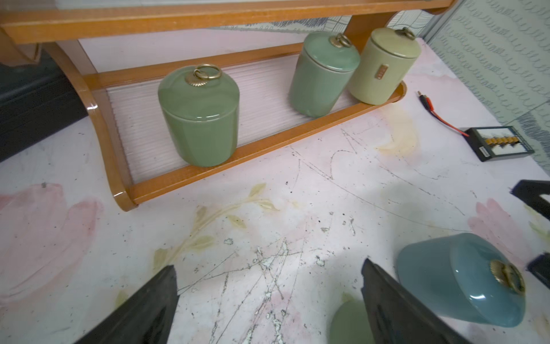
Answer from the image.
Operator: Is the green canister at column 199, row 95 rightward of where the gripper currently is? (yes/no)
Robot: No.
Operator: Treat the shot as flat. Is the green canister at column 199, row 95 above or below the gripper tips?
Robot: Above.
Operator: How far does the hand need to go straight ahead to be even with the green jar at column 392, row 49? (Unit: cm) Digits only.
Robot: 26.1
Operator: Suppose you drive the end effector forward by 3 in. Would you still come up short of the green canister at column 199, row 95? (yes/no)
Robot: Yes.
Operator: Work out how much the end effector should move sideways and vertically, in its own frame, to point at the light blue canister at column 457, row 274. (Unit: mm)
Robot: right: 173 / down: 76
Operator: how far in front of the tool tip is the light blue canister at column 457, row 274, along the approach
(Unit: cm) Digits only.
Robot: 5.5
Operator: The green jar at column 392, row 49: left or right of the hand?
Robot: right
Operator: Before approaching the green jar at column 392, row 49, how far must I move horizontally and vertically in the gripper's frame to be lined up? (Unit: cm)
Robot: right: 17.7 / up: 10.5
